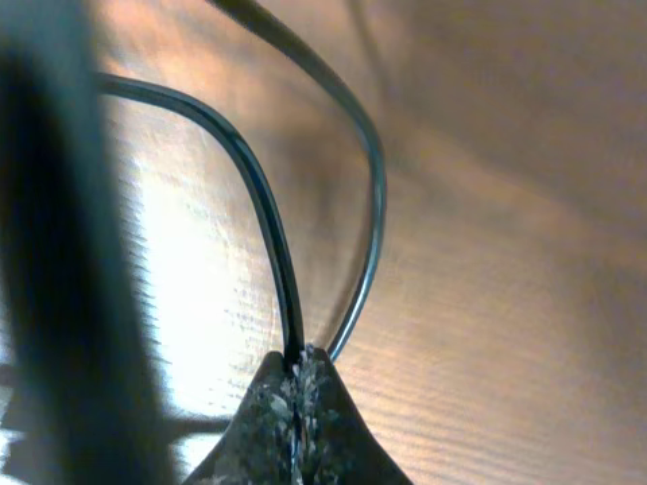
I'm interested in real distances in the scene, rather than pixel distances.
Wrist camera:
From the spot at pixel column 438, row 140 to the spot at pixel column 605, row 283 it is 0.093 m.
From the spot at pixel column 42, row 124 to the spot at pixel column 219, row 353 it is 0.097 m.
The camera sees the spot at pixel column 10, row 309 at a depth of 0.138 m.
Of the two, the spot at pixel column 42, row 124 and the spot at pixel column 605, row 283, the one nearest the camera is the spot at pixel column 42, row 124.
